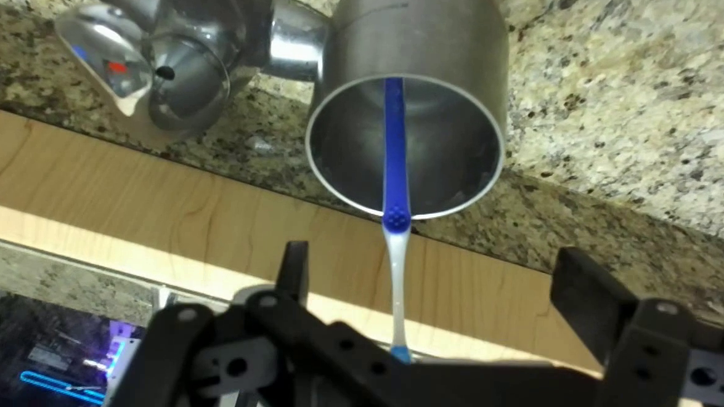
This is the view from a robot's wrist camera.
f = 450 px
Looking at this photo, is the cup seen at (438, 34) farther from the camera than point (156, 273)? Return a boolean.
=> false
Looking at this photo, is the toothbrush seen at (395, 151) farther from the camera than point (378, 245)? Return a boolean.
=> false
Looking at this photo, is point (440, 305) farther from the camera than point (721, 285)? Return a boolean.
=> false
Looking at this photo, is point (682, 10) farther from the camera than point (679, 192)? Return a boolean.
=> false
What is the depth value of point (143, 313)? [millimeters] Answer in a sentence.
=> I'd say 655 millimetres.
